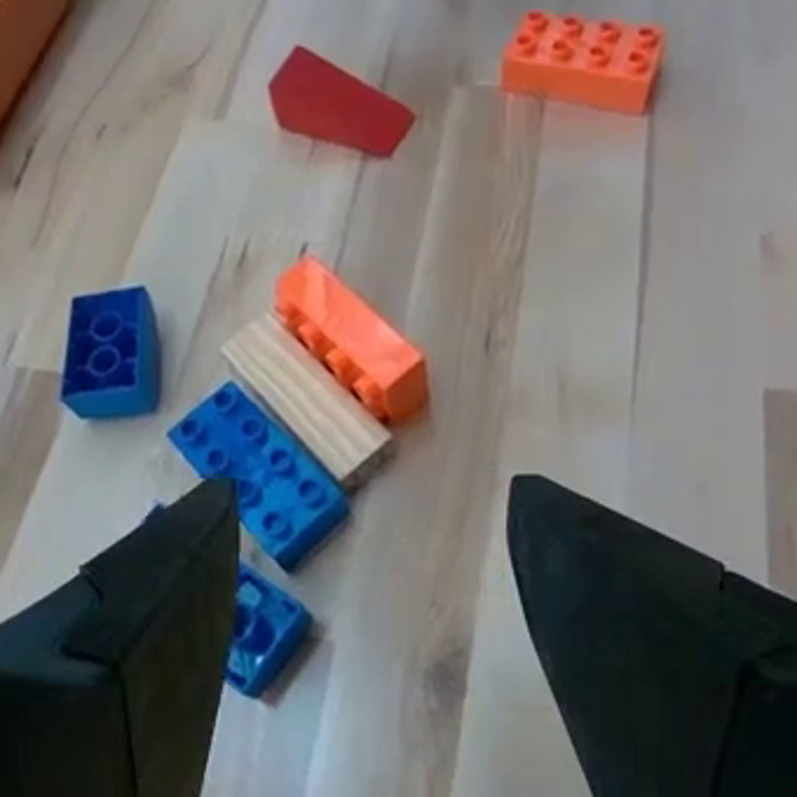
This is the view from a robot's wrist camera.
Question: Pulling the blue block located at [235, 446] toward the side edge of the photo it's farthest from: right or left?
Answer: right

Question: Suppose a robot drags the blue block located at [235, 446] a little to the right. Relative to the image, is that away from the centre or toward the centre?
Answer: toward the centre

